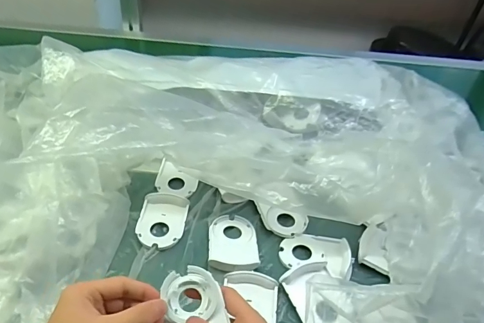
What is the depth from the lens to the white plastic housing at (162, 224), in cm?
46.8
